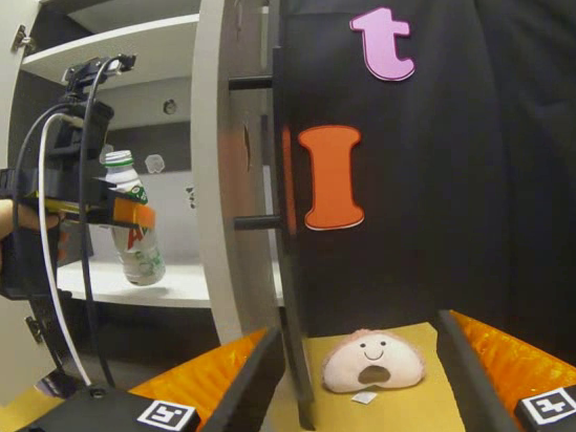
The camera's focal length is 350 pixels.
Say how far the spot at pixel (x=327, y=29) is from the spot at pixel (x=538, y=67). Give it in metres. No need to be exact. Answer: 0.71 m.
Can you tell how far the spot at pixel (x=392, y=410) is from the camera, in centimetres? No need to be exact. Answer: 54 cm.
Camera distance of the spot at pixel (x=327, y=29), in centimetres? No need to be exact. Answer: 87 cm.
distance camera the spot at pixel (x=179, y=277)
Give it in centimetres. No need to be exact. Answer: 56 cm.
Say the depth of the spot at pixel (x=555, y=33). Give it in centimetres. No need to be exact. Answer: 64 cm.
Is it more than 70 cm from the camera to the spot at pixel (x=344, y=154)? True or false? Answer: True.
